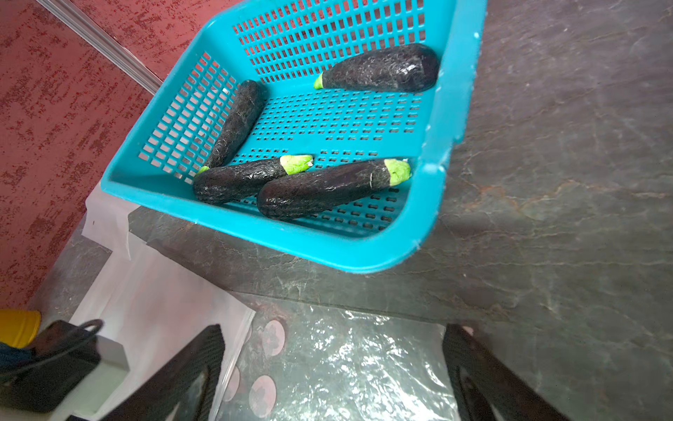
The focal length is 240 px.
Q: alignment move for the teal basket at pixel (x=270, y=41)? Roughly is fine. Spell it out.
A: left by eighty-six millimetres and up by one hundred thirty-one millimetres
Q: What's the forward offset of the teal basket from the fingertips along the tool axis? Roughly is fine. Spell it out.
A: three hundred eleven millimetres
